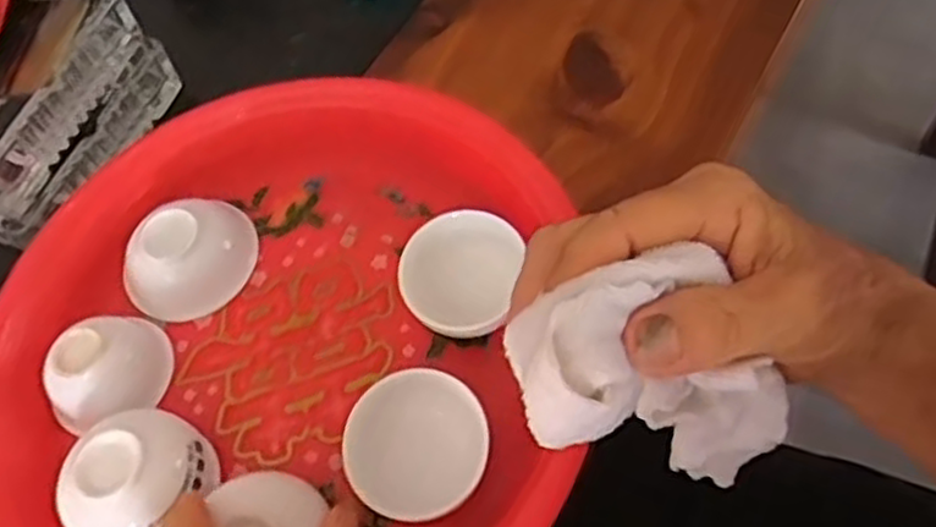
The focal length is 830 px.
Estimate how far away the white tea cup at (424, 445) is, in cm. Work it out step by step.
Opposite edges: (415, 368), (415, 523)
True span ≈ 6.0 cm
Span in pixels = 523 - 368 = 155 px
Depth = focal length · true span / span in pixels = 830 · 6.0 / 155 = 32.1 cm
